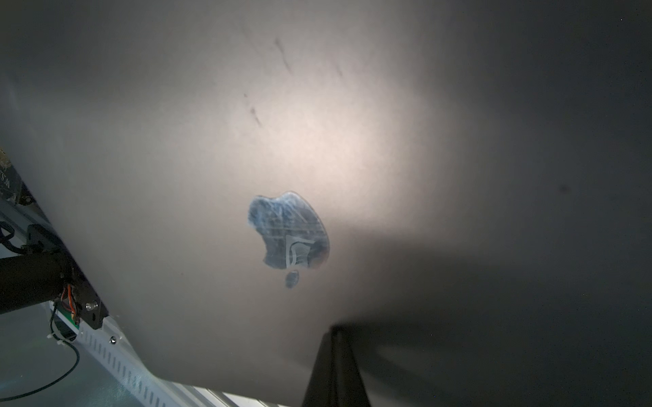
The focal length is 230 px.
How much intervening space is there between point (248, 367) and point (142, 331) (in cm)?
8.2

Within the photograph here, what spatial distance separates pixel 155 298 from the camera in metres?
0.13

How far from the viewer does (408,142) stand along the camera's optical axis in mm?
62

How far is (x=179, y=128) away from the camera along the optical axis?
0.265 ft

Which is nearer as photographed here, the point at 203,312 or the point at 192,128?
the point at 192,128

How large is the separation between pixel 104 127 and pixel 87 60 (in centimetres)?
2.2

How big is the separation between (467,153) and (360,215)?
0.03 m

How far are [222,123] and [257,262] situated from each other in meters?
0.05

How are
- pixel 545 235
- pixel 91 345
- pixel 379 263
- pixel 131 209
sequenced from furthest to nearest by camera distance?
pixel 91 345 > pixel 131 209 > pixel 379 263 > pixel 545 235

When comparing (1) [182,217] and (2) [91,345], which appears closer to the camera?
(1) [182,217]

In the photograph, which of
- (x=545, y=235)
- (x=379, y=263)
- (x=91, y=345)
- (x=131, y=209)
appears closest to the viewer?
(x=545, y=235)

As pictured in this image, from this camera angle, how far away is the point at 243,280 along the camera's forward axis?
10.2 cm

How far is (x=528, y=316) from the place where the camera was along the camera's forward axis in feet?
0.26

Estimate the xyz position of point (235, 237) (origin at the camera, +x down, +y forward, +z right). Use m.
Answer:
(0.010, 0.093, -0.038)

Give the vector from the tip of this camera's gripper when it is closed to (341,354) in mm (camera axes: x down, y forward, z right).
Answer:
(-5, -18, 4)

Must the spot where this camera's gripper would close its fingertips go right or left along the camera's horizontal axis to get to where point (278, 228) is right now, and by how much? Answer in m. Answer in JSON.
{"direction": "left", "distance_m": 0.019}

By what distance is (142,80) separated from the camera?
0.259 feet

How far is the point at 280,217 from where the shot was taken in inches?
3.32

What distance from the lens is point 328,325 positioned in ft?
0.34

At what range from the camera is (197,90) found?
0.07m

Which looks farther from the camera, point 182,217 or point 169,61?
point 182,217

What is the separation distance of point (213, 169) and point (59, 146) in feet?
0.29

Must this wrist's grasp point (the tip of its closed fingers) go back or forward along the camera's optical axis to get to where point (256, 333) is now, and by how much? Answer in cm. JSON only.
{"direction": "forward", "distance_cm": 1.9}

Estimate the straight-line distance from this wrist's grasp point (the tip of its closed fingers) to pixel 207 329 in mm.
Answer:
74

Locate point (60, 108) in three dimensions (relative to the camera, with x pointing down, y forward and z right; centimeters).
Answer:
(-4.1, 9.8, -11.5)

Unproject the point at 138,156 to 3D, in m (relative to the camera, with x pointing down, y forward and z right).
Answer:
(-0.020, 0.092, -0.077)

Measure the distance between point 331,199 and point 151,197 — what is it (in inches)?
3.15
